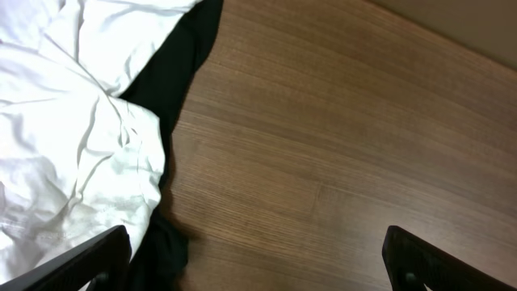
Do you know how far the fingertips are from the black fabric garment located at (174, 73)?
A: 9.6 centimeters
B: 26.7 centimeters
C: 44.6 centimeters
D: 16.0 centimeters

B

For alignment with the crumpled white fabric garment located at (73, 121), is a left correction of the hand required?
A: No
B: Yes

B

The crumpled white fabric garment located at (73, 121) — how far ahead of the fingertips along the approach axis?
A: 36.9 centimeters
B: 8.1 centimeters
C: 78.8 centimeters
D: 17.3 centimeters

D

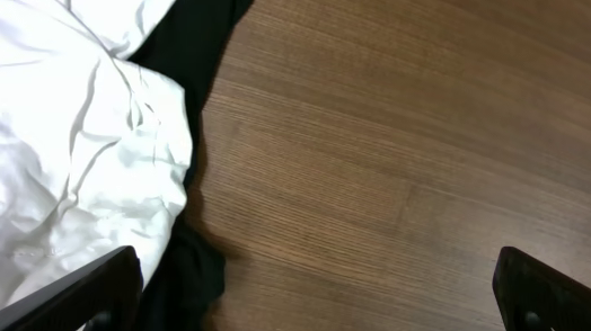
Do you know how far the fingertips are from the white cloth located at (51, 101)?
A: 55.6 centimeters
B: 11.6 centimeters
C: 5.3 centimeters
D: 25.4 centimeters

D

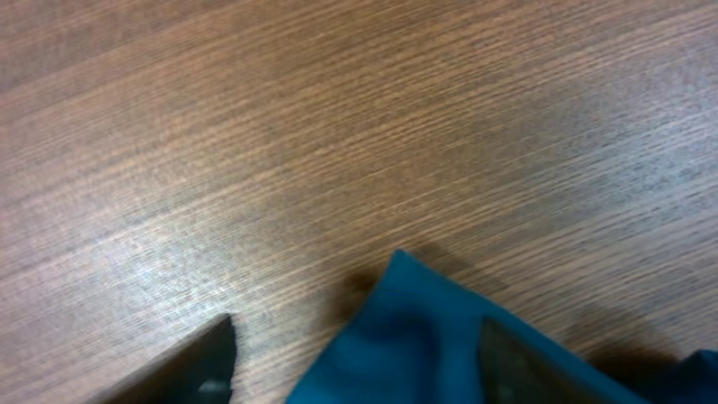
Do you know how far the fingertips are from the shirt located at (405, 326)?
A: 2.7 centimeters
B: 4.3 centimeters

B

